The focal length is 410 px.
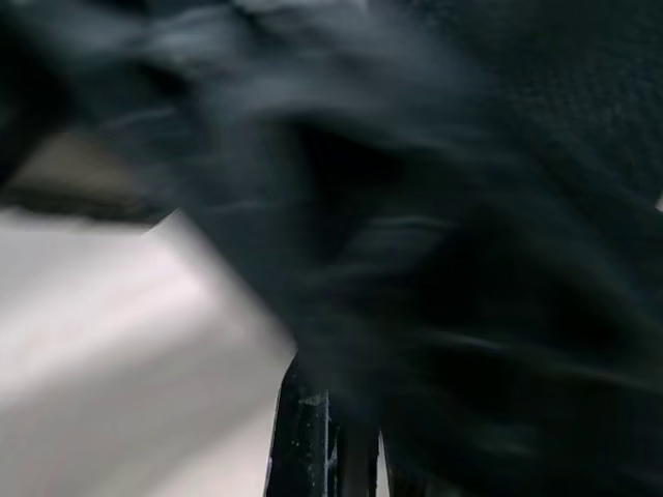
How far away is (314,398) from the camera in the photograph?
6.4 cm

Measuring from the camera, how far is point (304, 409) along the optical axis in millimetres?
63

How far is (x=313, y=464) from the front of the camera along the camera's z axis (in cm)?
5.6

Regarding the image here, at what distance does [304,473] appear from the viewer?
2.19 inches

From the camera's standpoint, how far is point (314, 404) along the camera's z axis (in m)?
0.063
